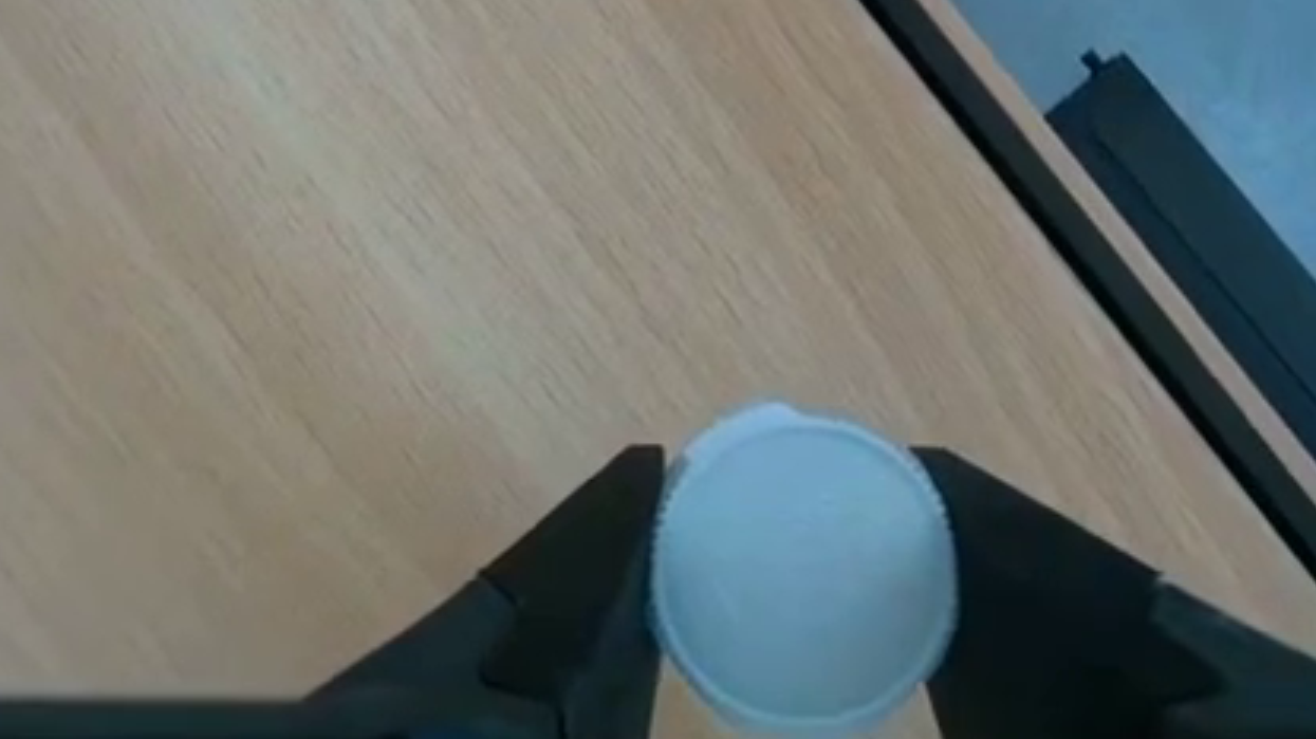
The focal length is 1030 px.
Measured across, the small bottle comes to 27 millimeters.
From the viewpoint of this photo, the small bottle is 88 millimeters away.
